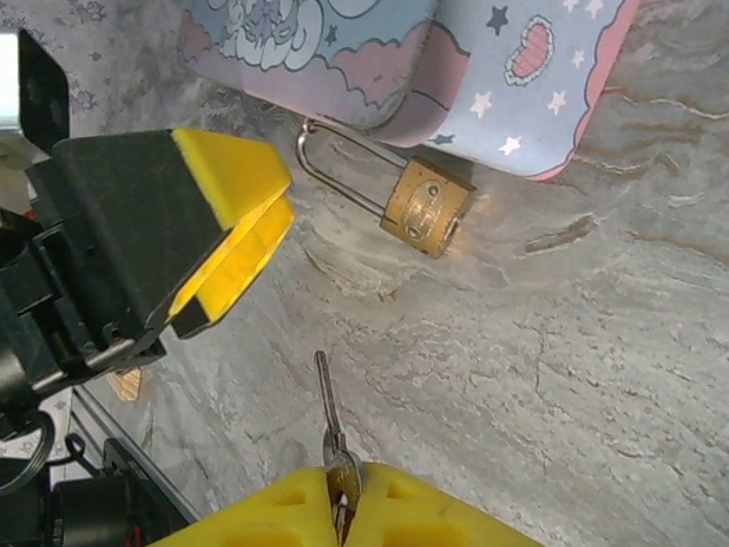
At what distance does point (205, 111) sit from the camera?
1.351 ft

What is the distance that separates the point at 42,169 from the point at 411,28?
11.3 cm

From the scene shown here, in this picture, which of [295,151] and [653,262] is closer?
[653,262]

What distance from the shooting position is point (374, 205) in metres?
0.24

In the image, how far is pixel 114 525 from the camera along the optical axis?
413mm

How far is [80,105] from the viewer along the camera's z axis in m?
0.69

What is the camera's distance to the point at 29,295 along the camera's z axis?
152 mm

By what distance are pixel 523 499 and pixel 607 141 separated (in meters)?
0.11

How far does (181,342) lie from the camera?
409 millimetres

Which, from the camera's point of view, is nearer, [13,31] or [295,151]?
[13,31]

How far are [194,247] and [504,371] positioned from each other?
0.358 ft

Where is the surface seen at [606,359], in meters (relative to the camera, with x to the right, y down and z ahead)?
(0.070, 0.025, 0.158)

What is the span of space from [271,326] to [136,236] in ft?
0.52

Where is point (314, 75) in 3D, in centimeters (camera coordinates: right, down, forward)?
(-1.4, -5.6, 15.4)

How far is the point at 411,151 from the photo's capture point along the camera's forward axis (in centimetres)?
23.0

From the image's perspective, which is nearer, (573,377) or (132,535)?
(573,377)

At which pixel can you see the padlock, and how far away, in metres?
(422,207), 0.196 metres

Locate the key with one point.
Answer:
(325, 400)

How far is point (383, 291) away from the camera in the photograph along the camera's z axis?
235mm
